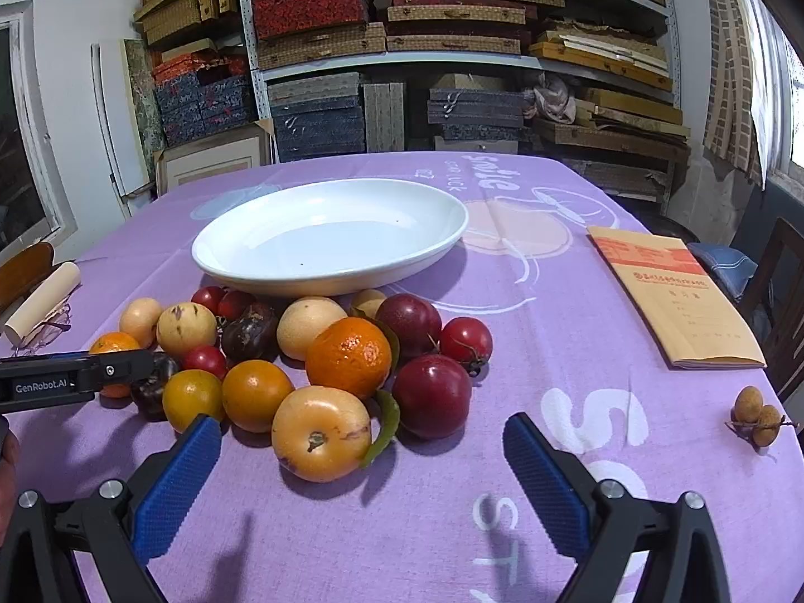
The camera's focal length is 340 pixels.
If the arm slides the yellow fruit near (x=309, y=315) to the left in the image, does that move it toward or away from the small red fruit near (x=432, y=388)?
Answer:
Away from.
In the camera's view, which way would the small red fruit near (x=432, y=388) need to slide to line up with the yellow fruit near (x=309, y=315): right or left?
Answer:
Left.
